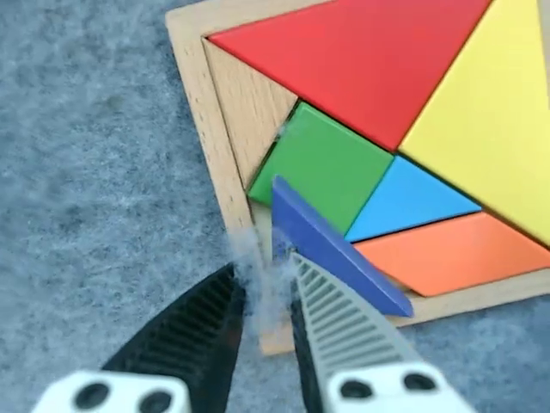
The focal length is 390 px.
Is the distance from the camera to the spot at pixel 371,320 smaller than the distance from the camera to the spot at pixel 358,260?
Yes
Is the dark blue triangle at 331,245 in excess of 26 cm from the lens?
No
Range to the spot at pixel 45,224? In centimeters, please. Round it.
14 cm
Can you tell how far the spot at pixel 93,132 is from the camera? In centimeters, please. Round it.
13 cm
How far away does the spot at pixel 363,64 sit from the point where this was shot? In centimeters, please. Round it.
12 cm
